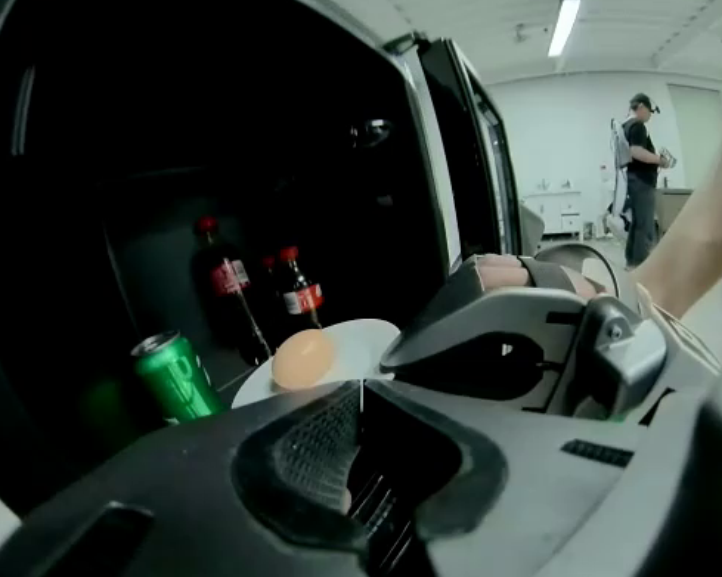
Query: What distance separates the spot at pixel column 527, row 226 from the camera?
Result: Around 1.1 m.
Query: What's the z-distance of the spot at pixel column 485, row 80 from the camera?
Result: Estimated at 2.5 m.
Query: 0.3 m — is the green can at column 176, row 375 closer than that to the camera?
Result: yes
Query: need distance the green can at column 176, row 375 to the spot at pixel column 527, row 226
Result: About 1.6 m.
